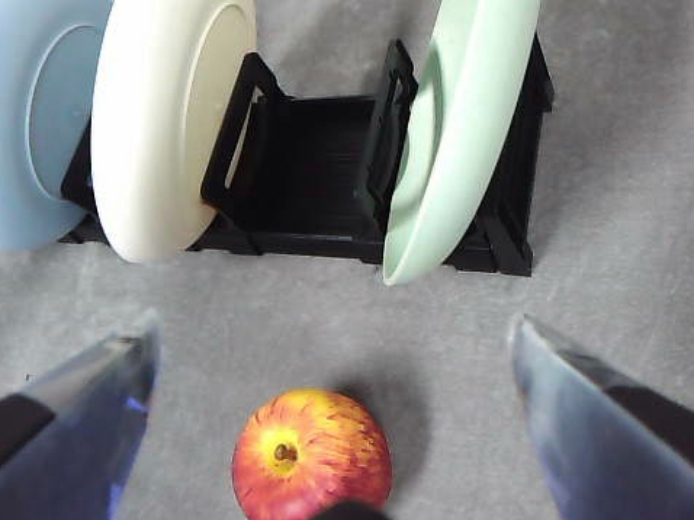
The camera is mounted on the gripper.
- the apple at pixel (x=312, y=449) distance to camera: 295 millimeters
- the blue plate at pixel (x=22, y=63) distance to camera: 386 millimeters
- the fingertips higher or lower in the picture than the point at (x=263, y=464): higher
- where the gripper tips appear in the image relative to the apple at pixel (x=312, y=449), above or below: above
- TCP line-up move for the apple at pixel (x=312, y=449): 11 millimeters left, then 136 millimeters down
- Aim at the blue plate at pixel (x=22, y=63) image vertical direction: up
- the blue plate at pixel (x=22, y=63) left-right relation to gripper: left
